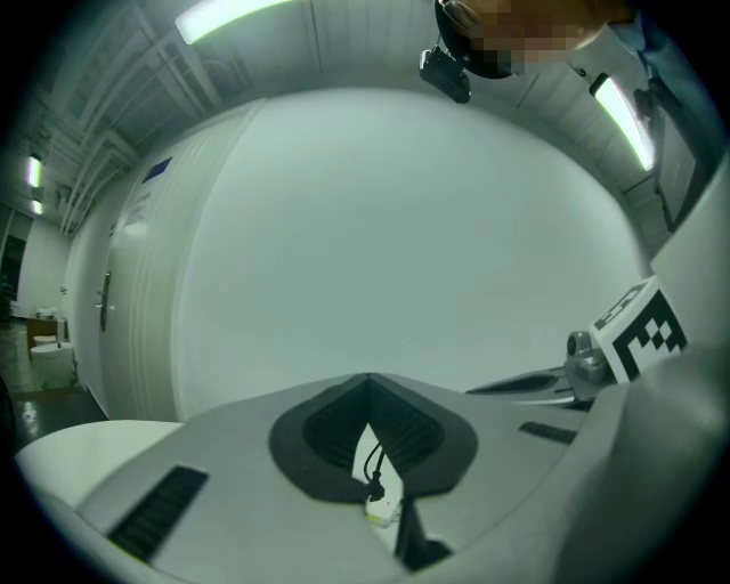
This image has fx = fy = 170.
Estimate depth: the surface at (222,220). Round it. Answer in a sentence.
The range from the camera to the surface at (222,220) is 40 cm.
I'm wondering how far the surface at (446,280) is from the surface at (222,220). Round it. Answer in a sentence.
The distance separating the surface at (222,220) and the surface at (446,280) is roughly 63 cm.
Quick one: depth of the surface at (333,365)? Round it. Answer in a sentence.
The image puts the surface at (333,365) at a depth of 34 cm.
